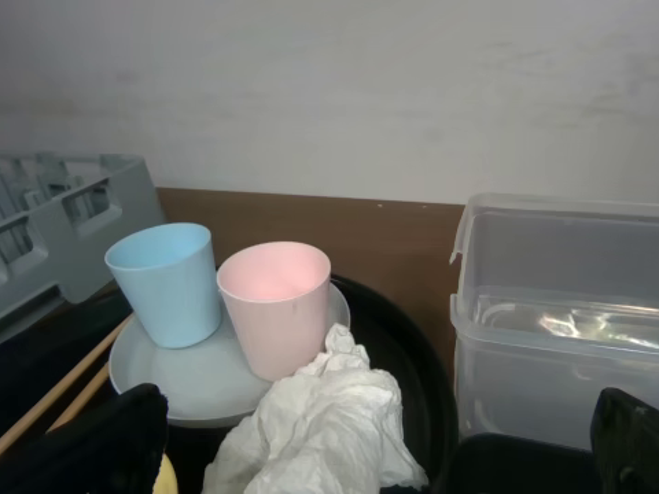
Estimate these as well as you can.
To move the blue cup closer to the middle of the picture, which way would it have to go, right or left?
A) right
B) left
A)

From the wrist camera's view, which side of the blue cup faces toward the gripper: left or right?
A) right
B) left
A)

Would a gripper nudging the plate at (202, 375) straight to the image's vertical midline push it left or right?
A) left
B) right
B)

